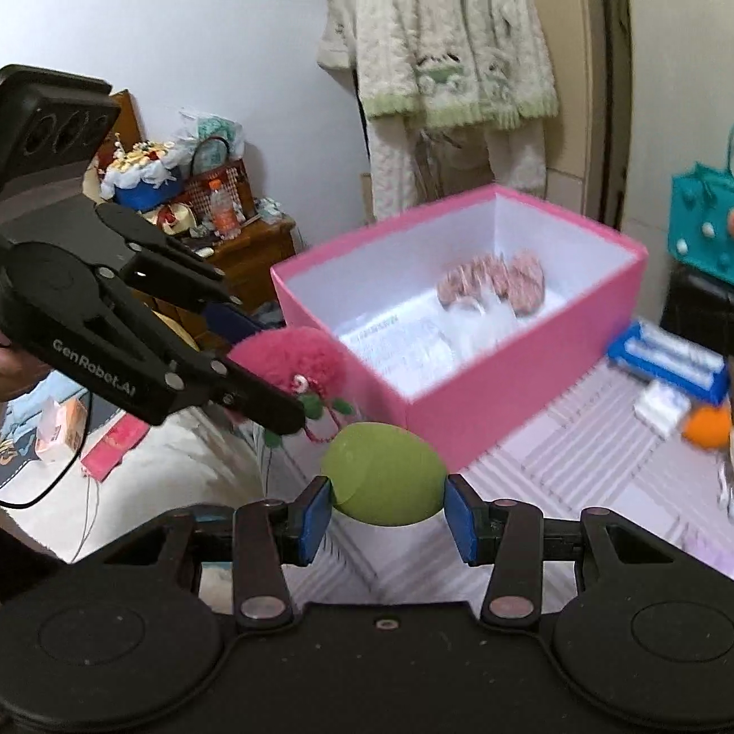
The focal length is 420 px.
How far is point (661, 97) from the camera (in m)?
0.626
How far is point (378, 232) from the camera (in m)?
0.381
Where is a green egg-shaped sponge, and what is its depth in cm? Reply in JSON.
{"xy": [387, 477], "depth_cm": 14.5}
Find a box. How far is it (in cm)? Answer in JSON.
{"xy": [375, 276], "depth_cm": 40.9}
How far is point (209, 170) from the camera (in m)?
1.072
